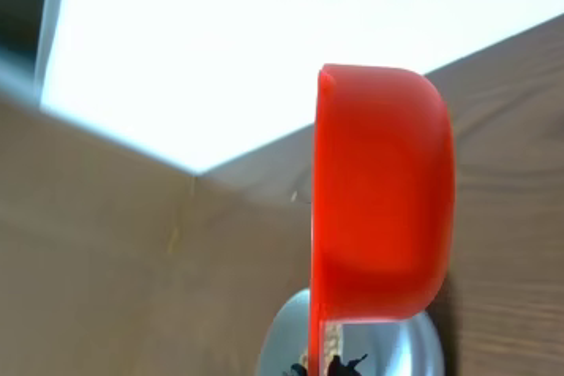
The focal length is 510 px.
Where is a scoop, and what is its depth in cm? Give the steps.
Pixel: (383, 188)
Opposite edges: (313, 233), (449, 237)
Size in the image = sqrt((449 - 313)**2 + (237 - 233)**2) = 136 px
True size ~ 2.6 cm
Depth = focal length * true size / size in the image = 510 * 2.6 / 136 = 9.8 cm
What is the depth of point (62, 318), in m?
1.015
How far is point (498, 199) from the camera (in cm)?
39.5
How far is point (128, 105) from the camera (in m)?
0.857
